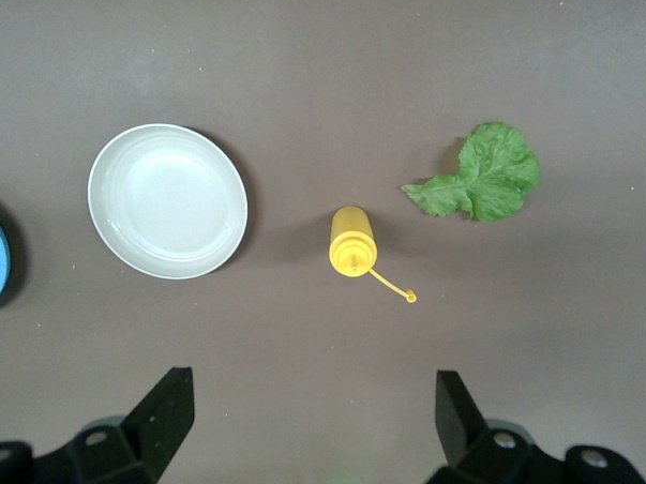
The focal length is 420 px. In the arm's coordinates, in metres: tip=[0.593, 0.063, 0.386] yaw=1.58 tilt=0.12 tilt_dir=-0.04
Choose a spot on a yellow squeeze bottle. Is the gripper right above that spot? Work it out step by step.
Yellow squeeze bottle: pixel (354, 253)
Where the gripper would land: (335, 205)
Error right in the picture ≈ 0.021 m
Error up in the picture ≈ -0.020 m
Picture right, in the arm's axes = (cos(yaw), sin(yaw)) = (cos(1.58), sin(1.58)) = (-0.009, 1.000)
Picture up, in the arm's axes = (-sin(yaw), cos(yaw)) = (-1.000, -0.009)
Move = error right · picture right + error up · picture up = 0.021 · (-0.009, 1.000) + (-0.020) · (-1.000, -0.009) = (0.020, 0.021) m
Goal = tip + move = (0.593, 0.063) + (0.020, 0.021) = (0.613, 0.084) m
Length of the move = √(0.020² + 0.021²) = 0.029 m
Lined up (within 0.02 m)? 0.029 ≥ 0.02, so no
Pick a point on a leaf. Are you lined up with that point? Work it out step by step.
Leaf: pixel (494, 181)
Where the gripper would land: (335, 205)
Error right in the picture ≈ 0.201 m
Error up in the picture ≈ 0.030 m
Picture right, in the arm's axes = (cos(yaw), sin(yaw)) = (cos(1.58), sin(1.58)) = (-0.009, 1.000)
Picture up, in the arm's axes = (-sin(yaw), cos(yaw)) = (-1.000, -0.009)
Move = error right · picture right + error up · picture up = 0.201 · (-0.009, 1.000) + 0.030 · (-1.000, -0.009) = (-0.032, 0.201) m
Goal = tip + move = (0.593, 0.063) + (-0.032, 0.201) = (0.561, 0.264) m
Length of the move = √((-0.032)² + 0.201²) = 0.204 m
Lined up (within 0.02 m)? 0.204 ≥ 0.02, so no
